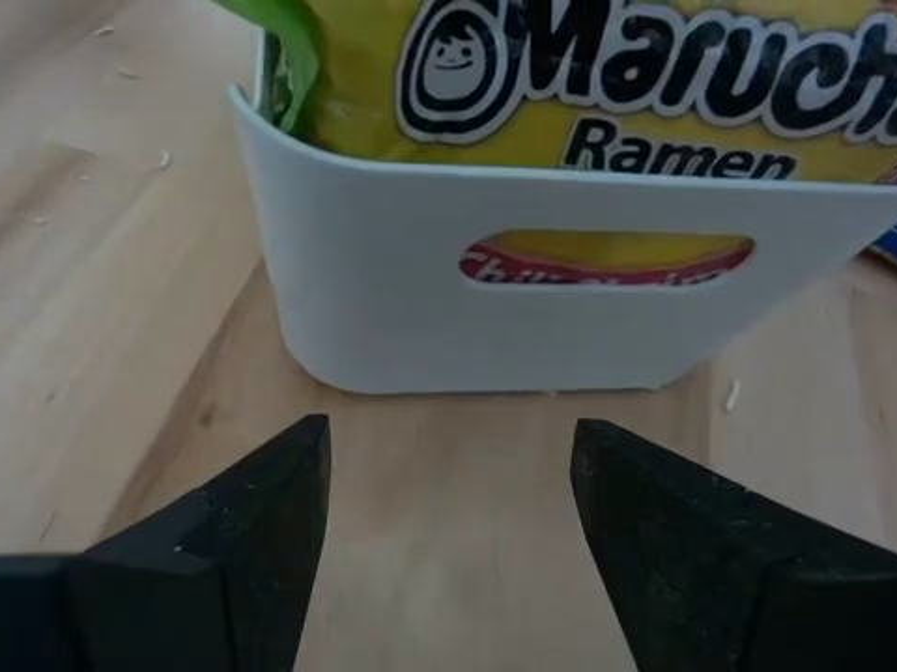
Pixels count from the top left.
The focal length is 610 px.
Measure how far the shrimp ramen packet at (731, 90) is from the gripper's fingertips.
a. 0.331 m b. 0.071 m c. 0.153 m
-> b
